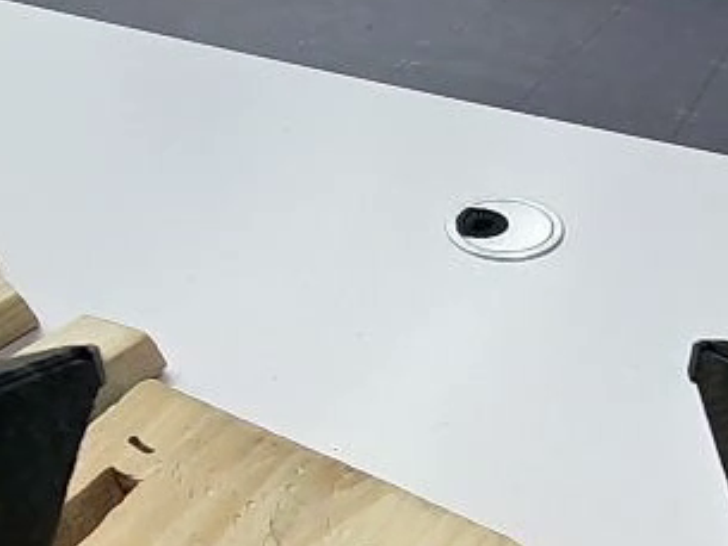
> Find the real distance, not the image one, between the spot at [433, 542] and the spot at [294, 280]. (Unit: centimeters)
About 17.1 centimetres
> Estimate depth: the spot at [8, 160]. (Unit: centimeters)
About 45.3 centimetres
> Tell me how far into the scene the spot at [294, 280] sits, measured from the camera. (Unit: centimeters)
About 33.7 centimetres
> Do you think the spot at [433, 542] or the spot at [437, 151] is closer to the camera?
The spot at [433, 542]
> Seen from the camera, which is farther off, the spot at [180, 277] or the spot at [34, 346]?
The spot at [180, 277]
> Camera distance of the spot at [454, 497]? (Unit: centimeters)
About 23.3 centimetres
> In three-dimensional space, how far apart are the spot at [8, 160] and the spot at [454, 497]? (Unit: centimeters)
About 36.0 centimetres
